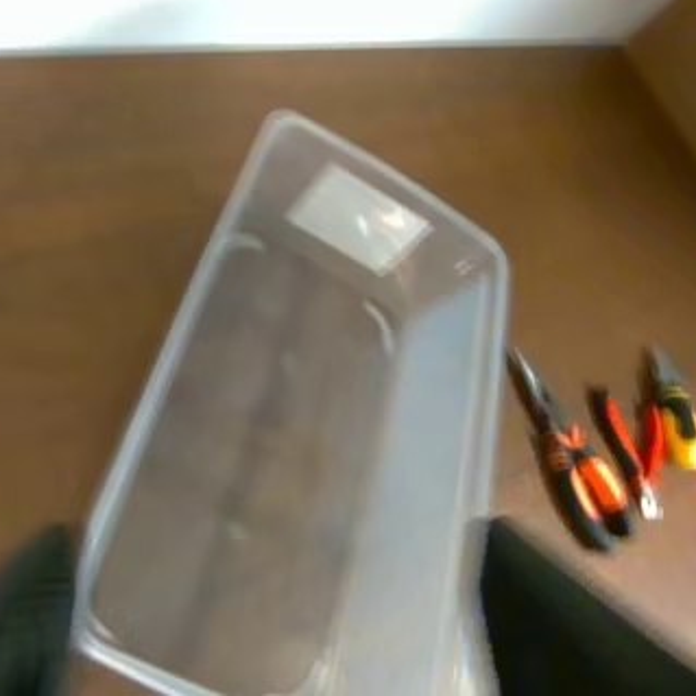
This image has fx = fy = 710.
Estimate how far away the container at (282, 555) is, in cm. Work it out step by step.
Physical size ~ 20.7 cm
Edge pixels: (142, 395), (496, 428)
Size in pixels = sqrt((496 - 142)**2 + (428 - 395)**2) = 356 px
Distance = focal length * physical size / size in pixels = 710 * 20.7 / 356 = 41.3 cm
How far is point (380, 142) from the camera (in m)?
0.622
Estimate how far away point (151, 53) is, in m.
0.541
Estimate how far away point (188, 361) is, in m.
0.437
